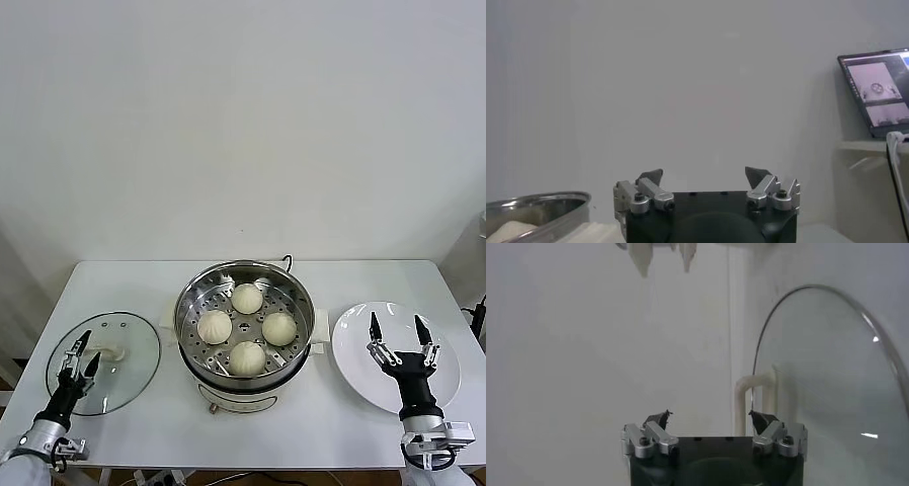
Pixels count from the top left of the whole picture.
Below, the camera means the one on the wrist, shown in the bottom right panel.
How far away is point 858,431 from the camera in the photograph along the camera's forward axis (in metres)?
0.178

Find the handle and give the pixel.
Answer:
(740, 401)

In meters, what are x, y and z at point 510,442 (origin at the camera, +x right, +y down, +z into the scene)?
(-0.465, 0.191, 0.532)

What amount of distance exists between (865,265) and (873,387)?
0.094 meters

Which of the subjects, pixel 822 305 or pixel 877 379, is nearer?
pixel 877 379

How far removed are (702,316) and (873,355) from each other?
47.1 centimetres

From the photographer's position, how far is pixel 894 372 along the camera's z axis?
0.142 m

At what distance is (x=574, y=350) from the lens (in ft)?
1.817

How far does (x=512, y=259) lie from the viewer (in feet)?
1.775

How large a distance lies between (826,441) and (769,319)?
0.645ft

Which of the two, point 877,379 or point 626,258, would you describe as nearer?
point 877,379

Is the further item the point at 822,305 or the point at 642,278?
the point at 642,278

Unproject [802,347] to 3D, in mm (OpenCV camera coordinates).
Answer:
(122, -21, 254)

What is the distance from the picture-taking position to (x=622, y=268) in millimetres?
571

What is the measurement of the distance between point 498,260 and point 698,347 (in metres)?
0.543

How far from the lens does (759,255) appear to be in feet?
1.225

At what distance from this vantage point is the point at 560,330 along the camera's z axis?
55.1cm

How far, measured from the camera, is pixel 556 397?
1.792ft
